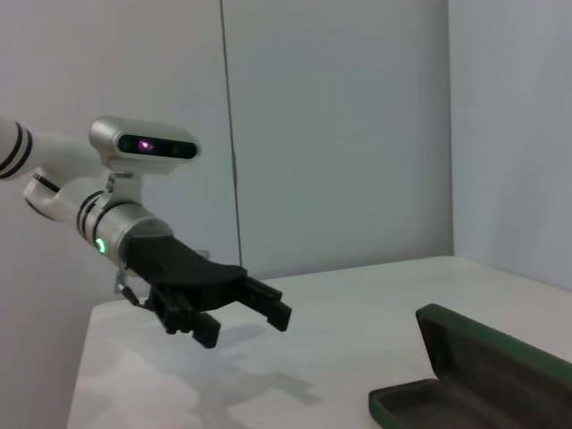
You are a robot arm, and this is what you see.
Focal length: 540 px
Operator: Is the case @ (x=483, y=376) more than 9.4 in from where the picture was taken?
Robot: Yes.
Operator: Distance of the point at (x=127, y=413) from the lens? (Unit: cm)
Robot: It's roughly 47.7 cm from the lens.
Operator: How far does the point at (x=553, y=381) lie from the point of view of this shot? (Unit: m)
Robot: The camera is 0.330 m from the point at (x=553, y=381).
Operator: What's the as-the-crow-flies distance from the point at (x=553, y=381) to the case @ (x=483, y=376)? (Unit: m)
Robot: Straight line: 0.067 m.
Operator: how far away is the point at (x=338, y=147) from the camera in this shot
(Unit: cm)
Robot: Roughly 90.4 cm from the viewpoint.
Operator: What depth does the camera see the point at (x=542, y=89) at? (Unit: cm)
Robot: Close to 72.9 cm.
